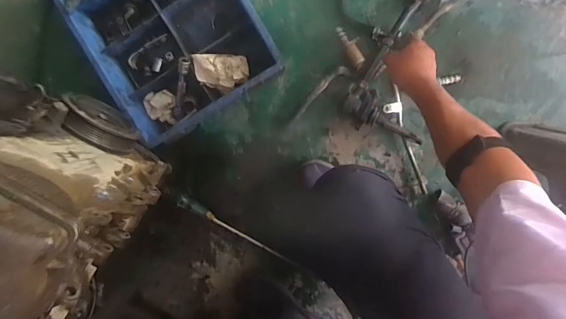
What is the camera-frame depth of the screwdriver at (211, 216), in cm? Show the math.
Opposite edges: (176, 201), (299, 266)
Physical size across the view ≈ 30.5 cm
Size in pixels = √((299 - 176)² + (266 - 201)²) = 139 px
Focal length ≈ 380 px
Depth = focal length × physical size / size in pixels = 380 × 30.5 / 139 = 83.4 cm
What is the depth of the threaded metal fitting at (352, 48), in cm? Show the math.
Opposite edges: (339, 26), (358, 71)
Physical size across the view ≈ 9.9 cm
Size in pixels = √((358 - 339)² + (71 - 26)²) = 49 px
Depth = focal length × physical size / size in pixels = 380 × 9.9 / 49 = 76.8 cm
